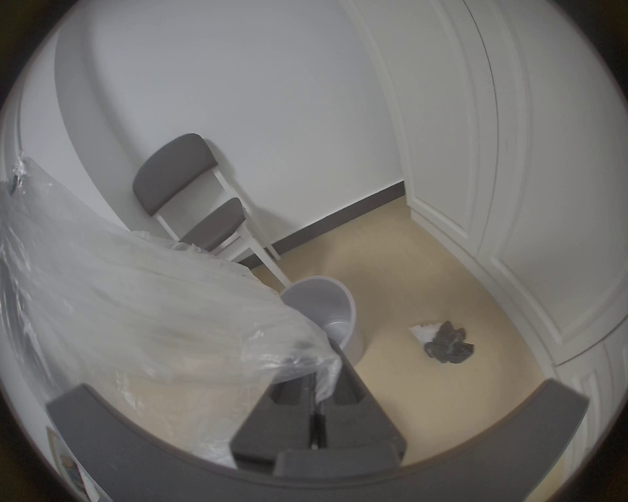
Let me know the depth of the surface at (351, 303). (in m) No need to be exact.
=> approximately 0.33 meters
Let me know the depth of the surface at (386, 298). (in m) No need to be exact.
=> approximately 0.55 meters
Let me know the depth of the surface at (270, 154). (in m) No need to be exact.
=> approximately 0.67 meters
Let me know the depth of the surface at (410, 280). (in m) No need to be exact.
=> approximately 0.55 meters
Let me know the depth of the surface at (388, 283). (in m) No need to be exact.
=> approximately 0.59 meters
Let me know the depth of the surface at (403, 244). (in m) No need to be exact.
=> approximately 0.67 meters
